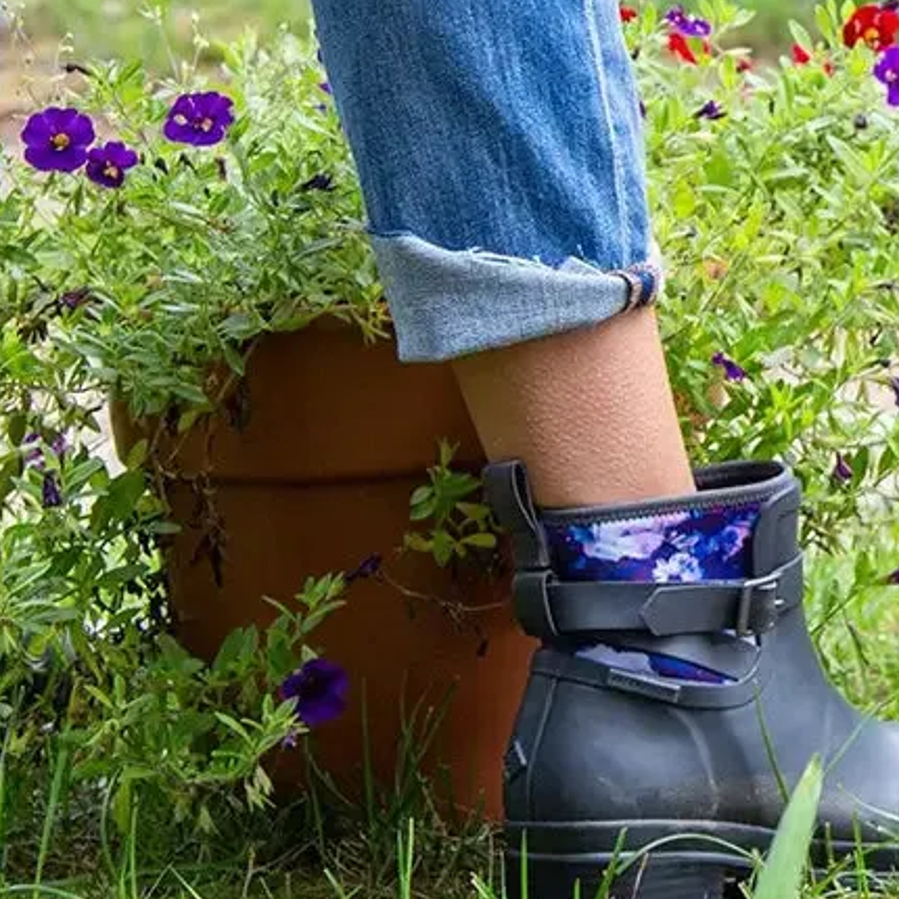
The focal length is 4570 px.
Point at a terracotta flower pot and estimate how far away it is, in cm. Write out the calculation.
Position in the image: (343, 519)
Edges: (249, 356), (490, 816)
Size in the image = √((490 − 249)² + (816 − 356)²) = 519 px
Actual size ≈ 29.7 cm
Depth = focal length × actual size / size in the image = 4570 × 29.7 / 519 = 261.5 cm
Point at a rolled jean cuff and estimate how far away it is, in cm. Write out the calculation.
Position in the image: (498, 297)
Edges: (389, 300), (661, 291)
Size in the image = √((661 − 389)² + (300 − 291)²) = 272 px
Actual size ≈ 14.1 cm
Depth = focal length × actual size / size in the image = 4570 × 14.1 / 272 = 236.9 cm
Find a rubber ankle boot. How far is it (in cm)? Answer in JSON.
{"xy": [705, 713], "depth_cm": 247.0}
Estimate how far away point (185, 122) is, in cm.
266.9
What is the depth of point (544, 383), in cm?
242.1
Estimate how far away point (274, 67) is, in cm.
286.2
